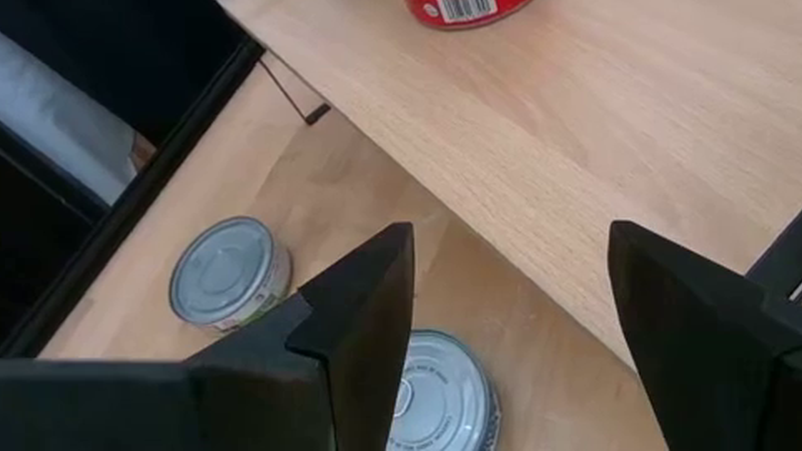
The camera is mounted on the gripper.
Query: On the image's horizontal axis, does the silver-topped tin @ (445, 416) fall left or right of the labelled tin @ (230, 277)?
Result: right
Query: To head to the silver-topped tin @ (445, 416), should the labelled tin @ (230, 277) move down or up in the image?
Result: down
